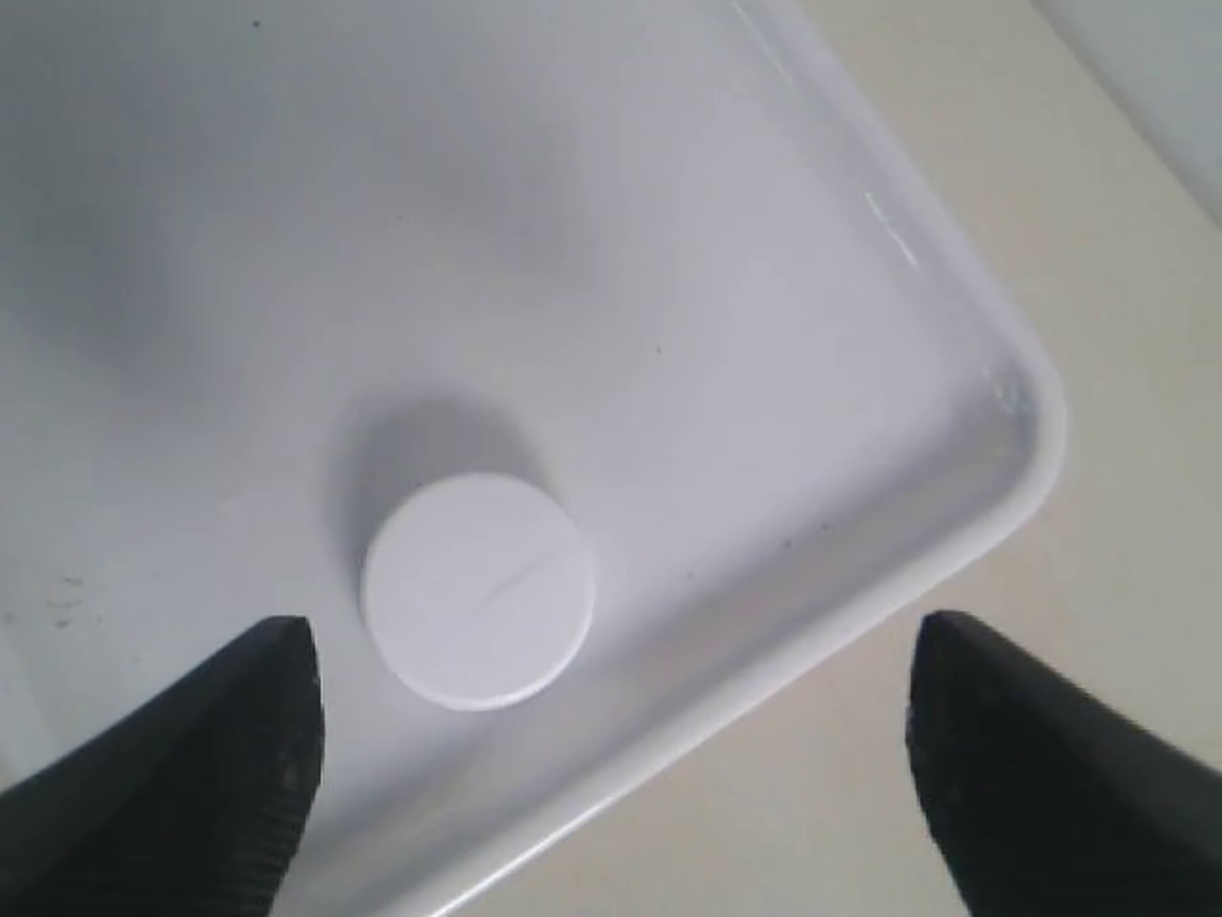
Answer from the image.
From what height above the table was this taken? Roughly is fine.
It's 18cm up.
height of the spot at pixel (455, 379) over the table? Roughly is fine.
Its height is 0cm.
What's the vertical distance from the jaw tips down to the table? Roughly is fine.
The tips are 5cm up.
